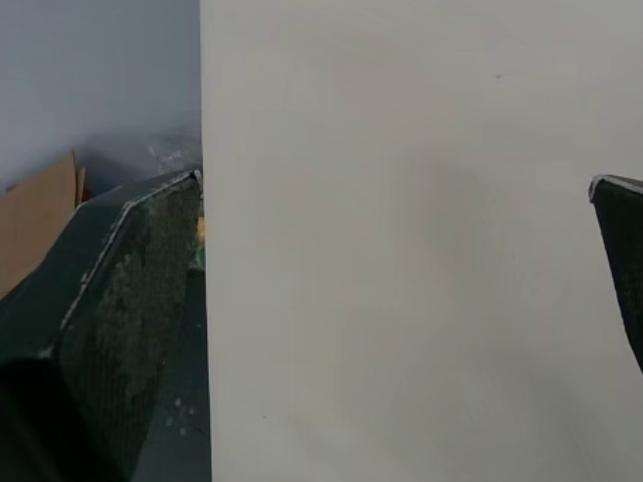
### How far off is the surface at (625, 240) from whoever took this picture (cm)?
Roughly 8.6 centimeters.

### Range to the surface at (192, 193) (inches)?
About 3.8 inches from the camera.

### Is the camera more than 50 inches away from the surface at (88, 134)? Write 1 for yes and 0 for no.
0

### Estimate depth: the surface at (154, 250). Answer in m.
Depth: 0.080 meters.

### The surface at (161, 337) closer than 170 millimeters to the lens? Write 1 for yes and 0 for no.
1

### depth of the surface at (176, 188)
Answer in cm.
It's roughly 8.9 centimeters from the lens.

